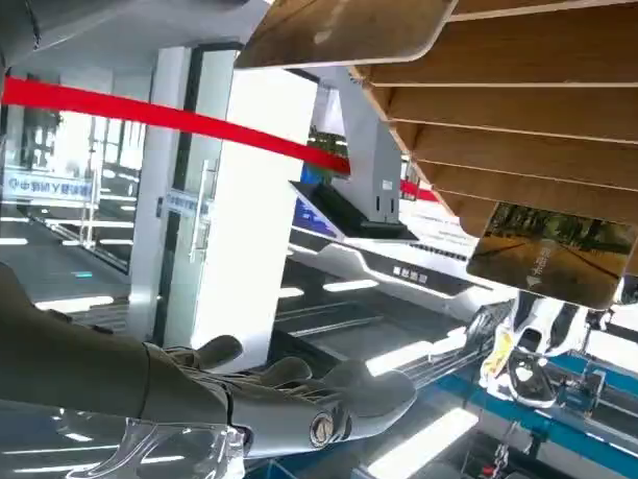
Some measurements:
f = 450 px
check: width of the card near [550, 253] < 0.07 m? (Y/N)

Y.

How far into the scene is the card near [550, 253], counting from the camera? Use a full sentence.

The card near [550, 253] is at a depth of 180 mm.

